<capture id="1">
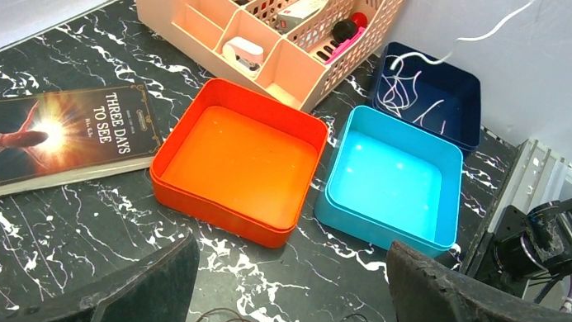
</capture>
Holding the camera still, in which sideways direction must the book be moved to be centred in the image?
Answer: Right
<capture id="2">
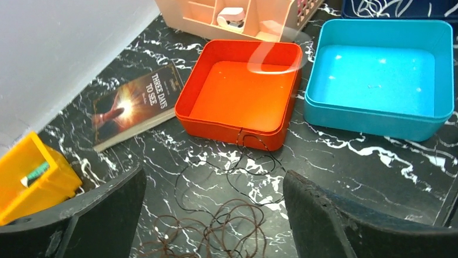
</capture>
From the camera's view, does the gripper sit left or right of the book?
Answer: Right
